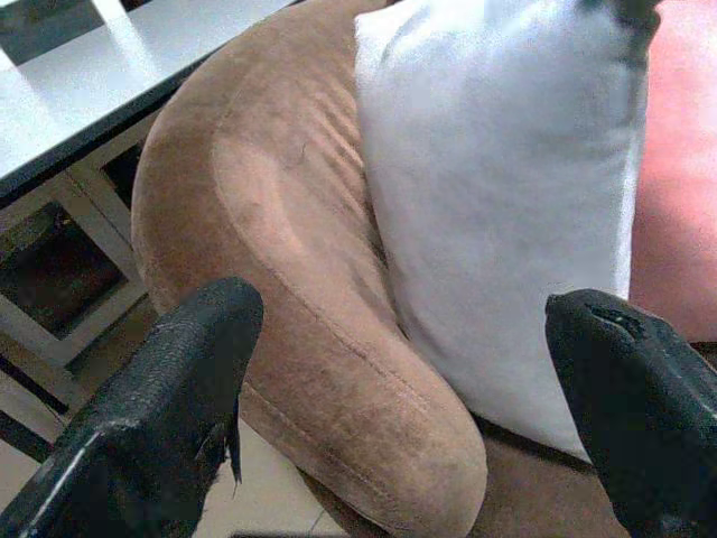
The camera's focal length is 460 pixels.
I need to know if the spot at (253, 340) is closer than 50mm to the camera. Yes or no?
no
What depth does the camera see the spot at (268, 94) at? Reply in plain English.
From where the picture was taken, the spot at (268, 94) is about 521mm away.
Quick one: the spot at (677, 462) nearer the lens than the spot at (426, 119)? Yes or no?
yes
